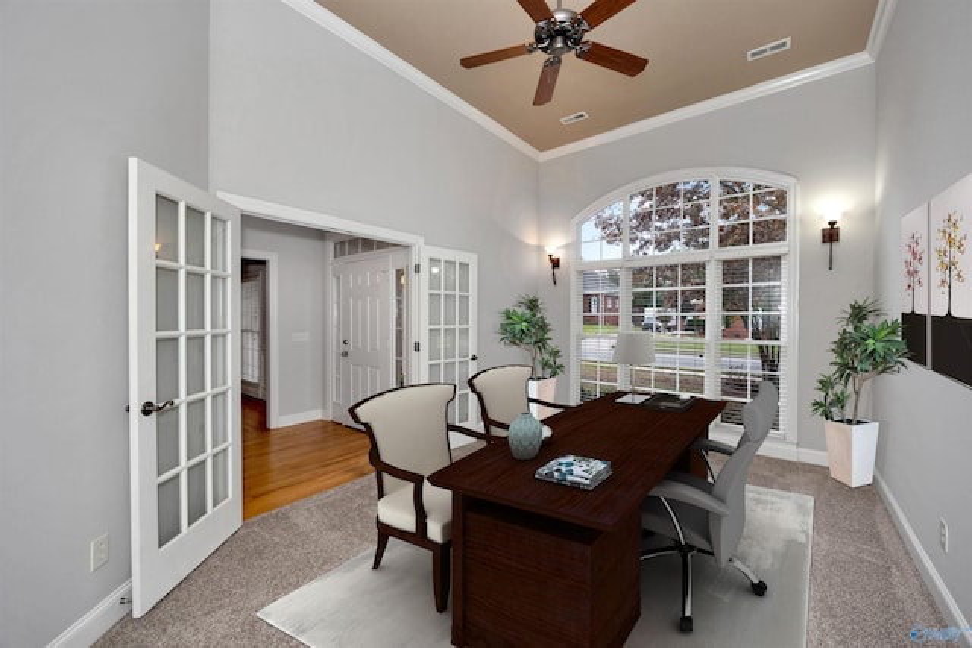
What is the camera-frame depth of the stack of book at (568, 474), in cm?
172.8
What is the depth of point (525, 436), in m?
1.936
